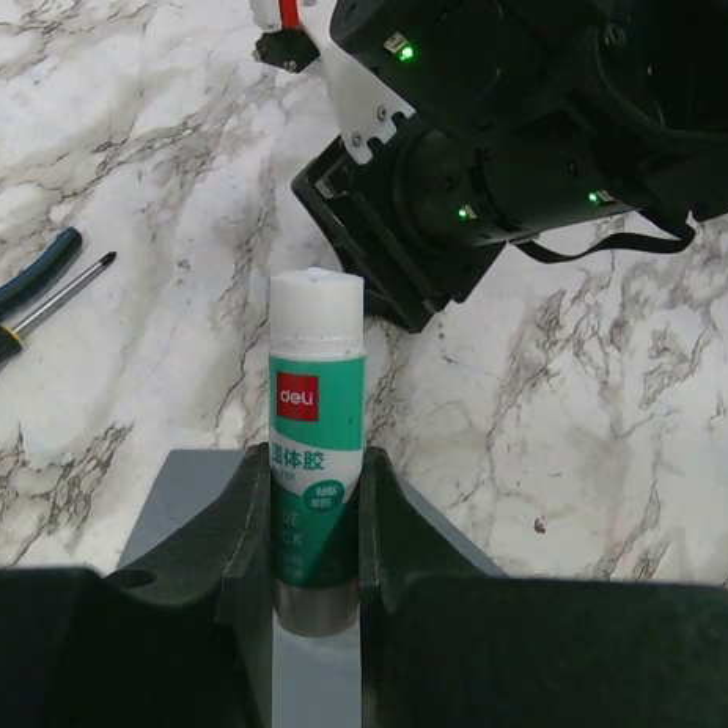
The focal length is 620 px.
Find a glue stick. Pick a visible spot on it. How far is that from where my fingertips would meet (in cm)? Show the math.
Where the fingertips would meet: pixel (323, 463), depth ≈ 14.9 cm
Glue stick: pixel (316, 305), depth ≈ 11.1 cm
Forward = object depth − fingertip depth = 11.1 − 14.9 = -3.8 cm
Right of the fingertips ≈ 0.1 cm
Down from the fingertips ≈ -3.3 cm
Distance = √(forward² + right² + down²) = √((-3.8)² + 0.1² + (-3.3)²) = 5.0 cm
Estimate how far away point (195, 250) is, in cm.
38.4
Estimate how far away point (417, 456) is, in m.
0.385
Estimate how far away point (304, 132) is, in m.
0.426
